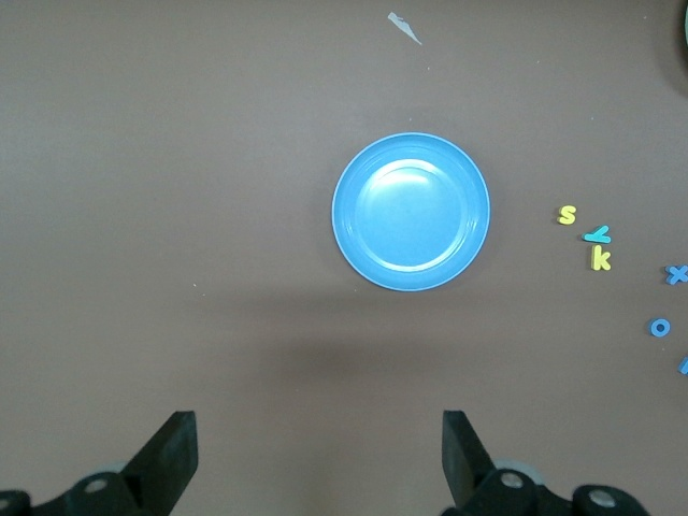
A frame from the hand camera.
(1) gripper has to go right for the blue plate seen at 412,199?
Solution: Yes
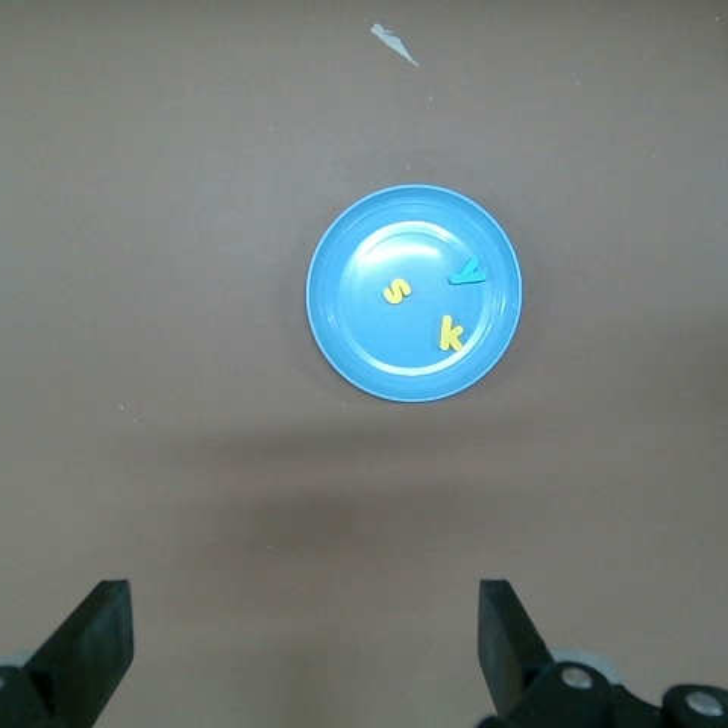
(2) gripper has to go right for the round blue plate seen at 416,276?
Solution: Yes
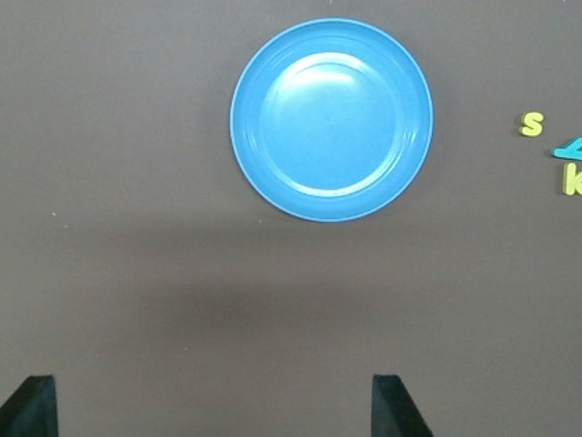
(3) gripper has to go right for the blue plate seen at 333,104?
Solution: Yes
